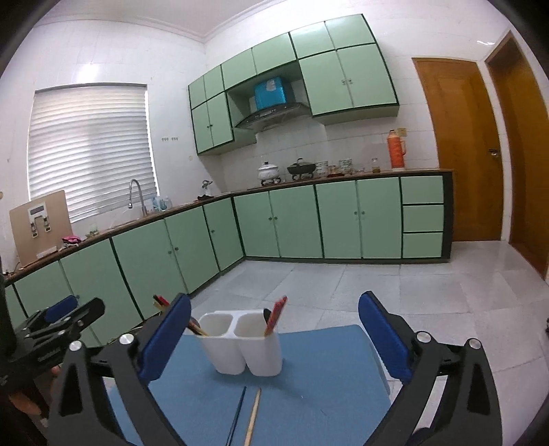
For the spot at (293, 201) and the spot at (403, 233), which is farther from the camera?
I'd go with the spot at (293, 201).

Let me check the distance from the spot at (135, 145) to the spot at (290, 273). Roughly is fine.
205 centimetres or so.

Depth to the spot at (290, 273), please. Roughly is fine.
Approximately 190 centimetres.

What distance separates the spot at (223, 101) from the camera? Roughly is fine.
Approximately 200 centimetres.

